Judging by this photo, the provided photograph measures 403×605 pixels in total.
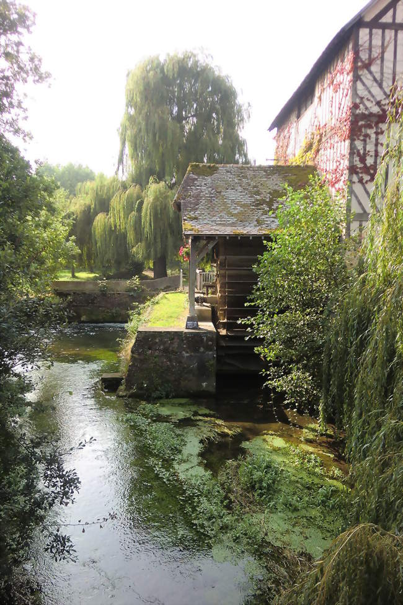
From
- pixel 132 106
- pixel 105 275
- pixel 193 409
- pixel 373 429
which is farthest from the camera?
pixel 105 275

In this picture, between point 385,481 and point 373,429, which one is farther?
point 373,429

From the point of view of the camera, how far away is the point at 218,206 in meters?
9.98

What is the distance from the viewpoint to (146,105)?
1806 cm

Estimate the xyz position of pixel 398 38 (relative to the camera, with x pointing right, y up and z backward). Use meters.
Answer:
(4.11, 5.50, -8.96)

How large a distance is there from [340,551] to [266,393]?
7.41 m

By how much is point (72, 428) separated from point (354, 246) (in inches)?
215

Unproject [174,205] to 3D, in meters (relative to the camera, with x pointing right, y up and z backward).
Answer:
(-0.73, 2.63, -11.63)

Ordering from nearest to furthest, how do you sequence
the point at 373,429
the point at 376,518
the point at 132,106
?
1. the point at 376,518
2. the point at 373,429
3. the point at 132,106

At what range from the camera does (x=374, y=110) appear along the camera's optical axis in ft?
29.9

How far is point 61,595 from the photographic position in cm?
375

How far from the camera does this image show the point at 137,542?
4461mm

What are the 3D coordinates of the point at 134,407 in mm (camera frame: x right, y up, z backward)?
(-1297, -2032, -8297)

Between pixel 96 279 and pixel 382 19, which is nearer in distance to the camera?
pixel 382 19

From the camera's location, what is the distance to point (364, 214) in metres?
9.32

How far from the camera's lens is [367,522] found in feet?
9.17

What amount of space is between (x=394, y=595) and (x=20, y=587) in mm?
3194

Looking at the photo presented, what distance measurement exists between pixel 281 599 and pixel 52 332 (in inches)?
108

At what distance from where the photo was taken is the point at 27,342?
140 inches

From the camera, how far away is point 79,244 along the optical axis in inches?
820

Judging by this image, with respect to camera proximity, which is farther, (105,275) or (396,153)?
(105,275)

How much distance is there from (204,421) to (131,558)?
11.8 ft

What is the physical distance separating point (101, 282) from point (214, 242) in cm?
1149
